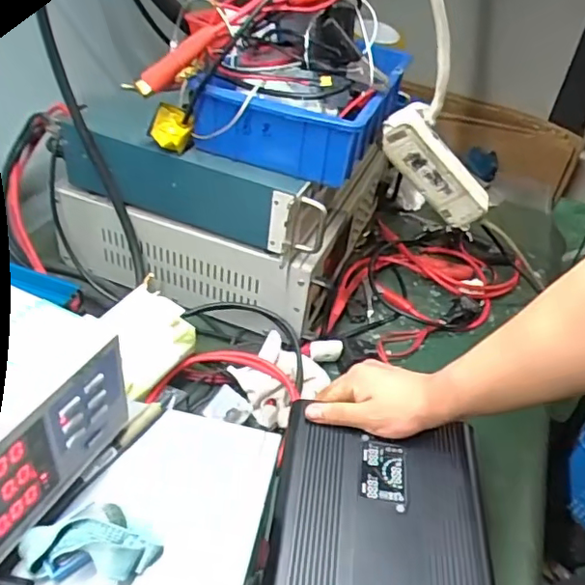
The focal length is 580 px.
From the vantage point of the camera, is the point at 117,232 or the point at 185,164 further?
the point at 117,232

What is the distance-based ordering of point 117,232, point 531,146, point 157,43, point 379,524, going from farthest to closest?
point 531,146, point 157,43, point 117,232, point 379,524

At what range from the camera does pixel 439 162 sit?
73.2cm

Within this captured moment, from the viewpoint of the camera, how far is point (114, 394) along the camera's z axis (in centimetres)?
36.2

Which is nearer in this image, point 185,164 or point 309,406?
point 309,406

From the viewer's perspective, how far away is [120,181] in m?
0.752

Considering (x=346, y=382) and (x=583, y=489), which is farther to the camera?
(x=583, y=489)

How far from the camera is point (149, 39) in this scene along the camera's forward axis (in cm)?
110.3

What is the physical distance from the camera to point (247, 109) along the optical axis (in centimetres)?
63.7

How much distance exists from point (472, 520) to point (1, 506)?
1.233 feet

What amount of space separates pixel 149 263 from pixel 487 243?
577 millimetres

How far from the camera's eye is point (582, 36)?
1.471m

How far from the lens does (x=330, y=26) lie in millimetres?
639

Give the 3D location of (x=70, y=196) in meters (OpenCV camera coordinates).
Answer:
(-0.311, -0.135, 0.808)

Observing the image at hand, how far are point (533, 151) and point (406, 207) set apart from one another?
1.445 ft

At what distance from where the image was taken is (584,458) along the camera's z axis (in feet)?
4.373

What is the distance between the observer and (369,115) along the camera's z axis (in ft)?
2.117

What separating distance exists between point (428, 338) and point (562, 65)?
111.8 cm

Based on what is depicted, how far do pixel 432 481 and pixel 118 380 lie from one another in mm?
311

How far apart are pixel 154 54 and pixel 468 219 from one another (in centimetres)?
71.8

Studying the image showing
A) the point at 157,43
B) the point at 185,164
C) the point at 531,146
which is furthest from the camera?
the point at 531,146

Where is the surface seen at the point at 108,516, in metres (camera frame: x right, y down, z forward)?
(-0.111, 0.136, 0.349)

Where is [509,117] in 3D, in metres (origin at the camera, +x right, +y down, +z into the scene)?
(0.539, -0.436, 1.434)
